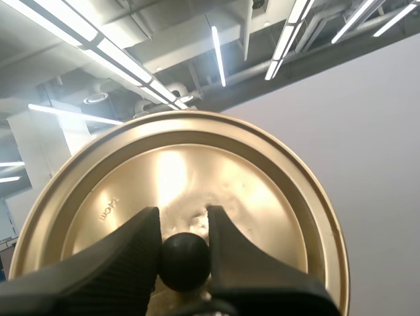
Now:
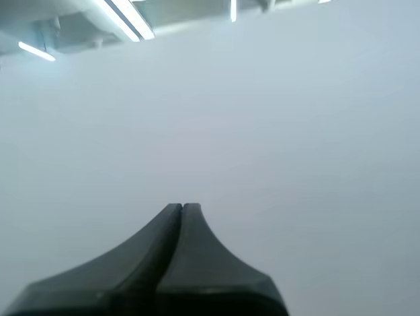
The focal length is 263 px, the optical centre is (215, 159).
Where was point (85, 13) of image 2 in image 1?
[82, 67]
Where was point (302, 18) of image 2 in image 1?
[280, 105]
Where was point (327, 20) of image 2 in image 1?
[297, 103]
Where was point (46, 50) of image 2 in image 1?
[51, 105]
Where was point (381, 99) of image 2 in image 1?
[344, 149]
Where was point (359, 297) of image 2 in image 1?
[358, 287]
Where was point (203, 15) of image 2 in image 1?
[188, 44]
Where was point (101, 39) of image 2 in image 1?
[99, 84]
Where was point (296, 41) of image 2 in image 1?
[279, 120]
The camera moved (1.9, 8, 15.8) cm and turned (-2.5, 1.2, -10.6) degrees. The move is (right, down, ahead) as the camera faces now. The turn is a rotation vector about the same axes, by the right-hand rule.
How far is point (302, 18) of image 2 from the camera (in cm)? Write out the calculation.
In image 1: (280, 105)
Lens distortion: small
Without the rotation = (280, 105) rotated by (2.5, -1.2, 10.6) degrees = (285, 106)
Shift in y = 106 - 18 = 88 px
Pixels from centre = 106 - 159 = -53 px
Depth = (focal length * move down - pixels from centre * move ahead) / shift = (263 * 8 - (-53) * 15.8) / 88 = (2104 - (-837.4)) / 88 = 2941.4 / 88 = 33.4 cm
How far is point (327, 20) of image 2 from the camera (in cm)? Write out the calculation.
In image 1: (297, 103)
Lens distortion: small
Without the rotation = (297, 103) rotated by (2.5, -1.2, 10.6) degrees = (302, 107)
Shift in y = 107 - 20 = 87 px
Pixels from centre = 107 - 159 = -52 px
Depth = (focal length * move down - pixels from centre * move ahead) / shift = (263 * 8 - (-52) * 15.8) / 87 = (2104 - (-821.6)) / 87 = 2925.6 / 87 = 33.6 cm
